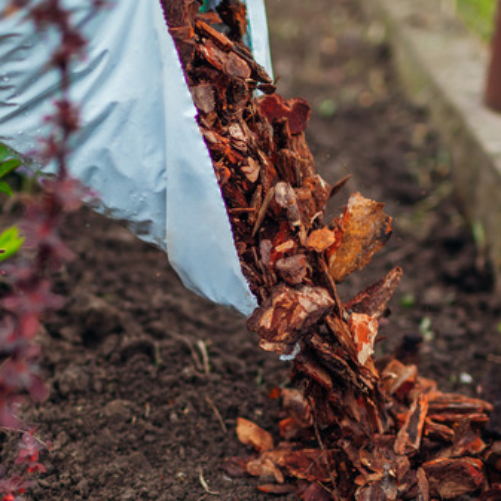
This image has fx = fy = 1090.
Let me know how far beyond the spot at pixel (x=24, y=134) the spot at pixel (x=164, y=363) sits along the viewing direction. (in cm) 21.6 cm
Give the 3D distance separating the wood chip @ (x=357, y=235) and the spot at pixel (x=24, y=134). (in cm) 24.5 cm
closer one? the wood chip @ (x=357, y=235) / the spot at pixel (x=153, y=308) the wood chip @ (x=357, y=235)
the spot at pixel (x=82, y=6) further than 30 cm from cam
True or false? true
